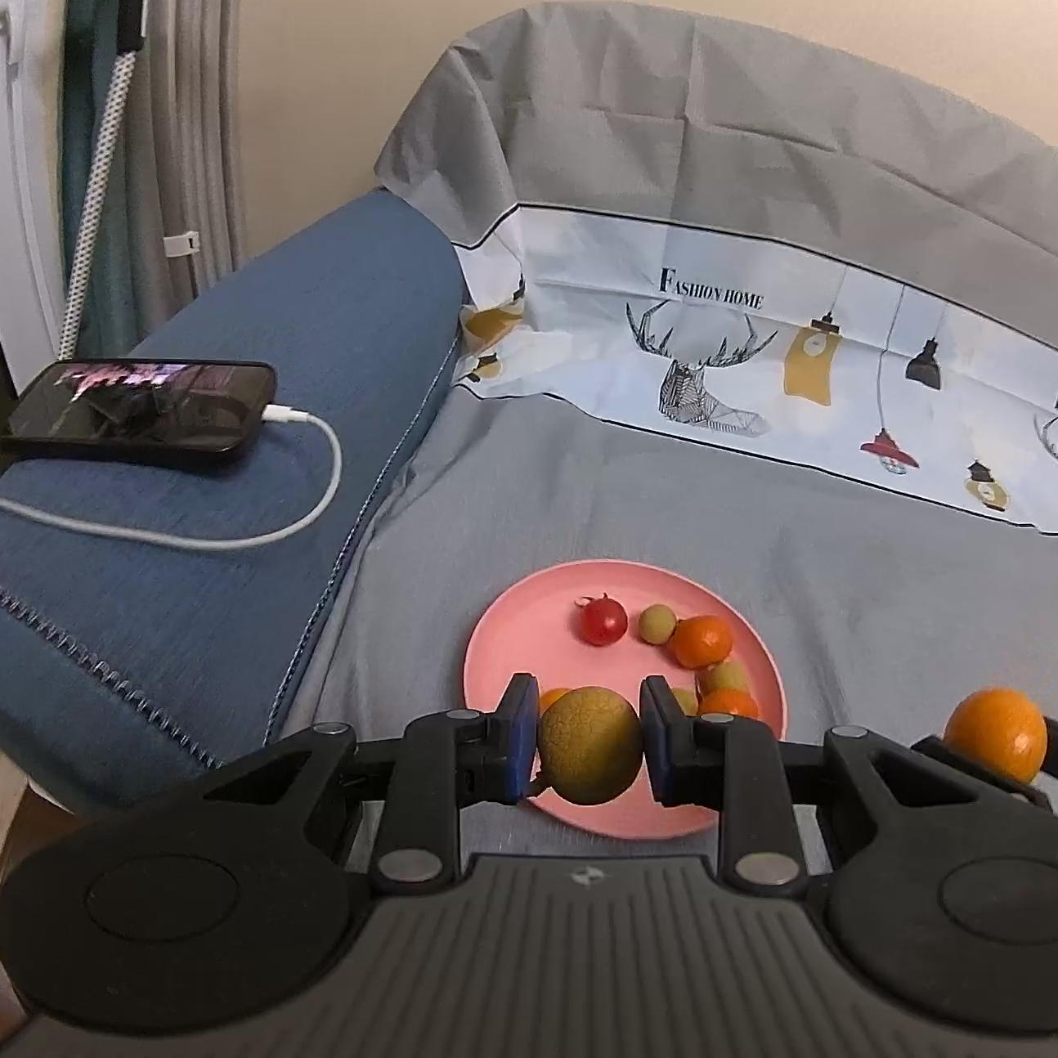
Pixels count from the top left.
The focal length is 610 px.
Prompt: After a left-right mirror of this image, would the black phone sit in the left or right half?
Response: right

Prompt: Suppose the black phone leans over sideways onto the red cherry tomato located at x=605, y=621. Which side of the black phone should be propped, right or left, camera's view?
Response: right

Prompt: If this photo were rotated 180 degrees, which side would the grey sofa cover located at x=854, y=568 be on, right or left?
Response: left

